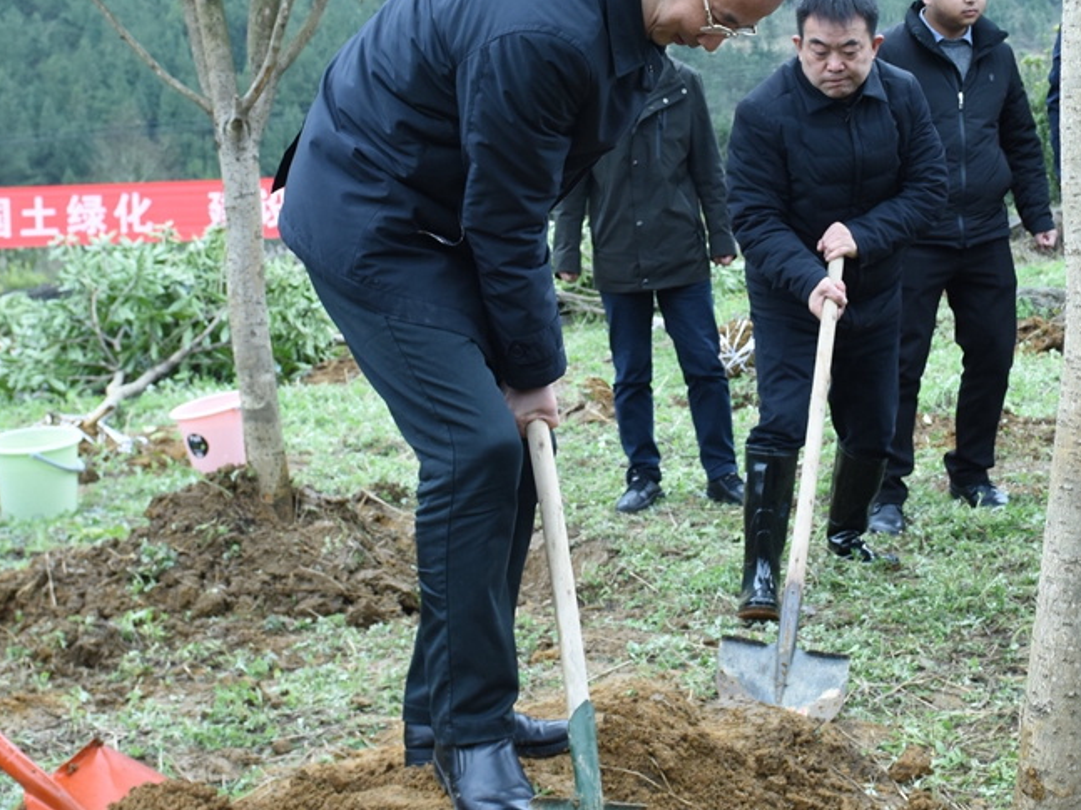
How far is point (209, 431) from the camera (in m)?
5.973
